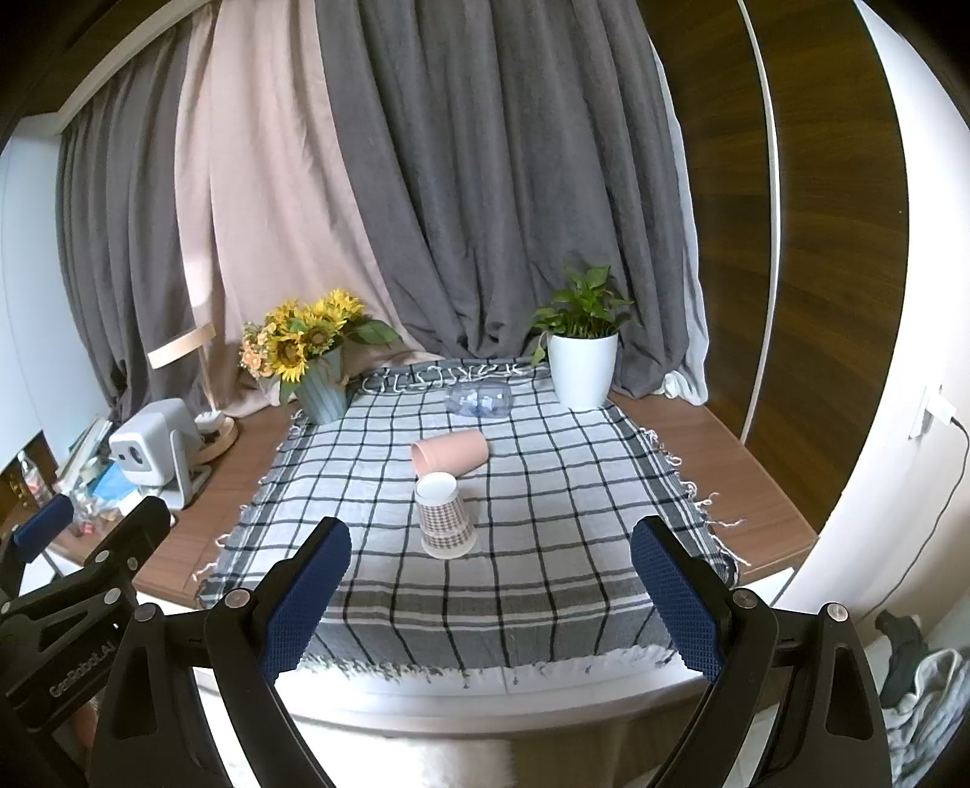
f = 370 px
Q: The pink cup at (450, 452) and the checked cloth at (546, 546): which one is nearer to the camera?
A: The checked cloth
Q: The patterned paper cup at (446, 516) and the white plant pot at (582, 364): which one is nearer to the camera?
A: The patterned paper cup
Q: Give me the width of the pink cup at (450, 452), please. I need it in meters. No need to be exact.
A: ~0.06 meters
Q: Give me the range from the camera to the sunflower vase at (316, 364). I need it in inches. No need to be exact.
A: ~27 inches
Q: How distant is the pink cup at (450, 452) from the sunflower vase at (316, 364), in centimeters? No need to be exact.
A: ~35 centimeters
